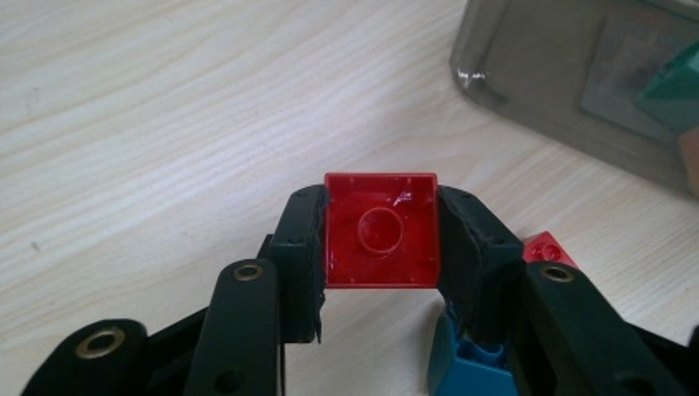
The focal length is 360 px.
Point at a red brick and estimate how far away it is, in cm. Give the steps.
Position in the image: (379, 230)
Opposite edges: (383, 174), (383, 287)
Apparent size = 287 - 174 = 113 px
Real size: about 3.3 cm
Distance from the camera = focal length * real size / apparent size = 360 * 3.3 / 113 = 10.5 cm
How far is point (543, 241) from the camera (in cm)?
15.4
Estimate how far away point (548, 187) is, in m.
0.18
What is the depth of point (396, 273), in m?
0.10
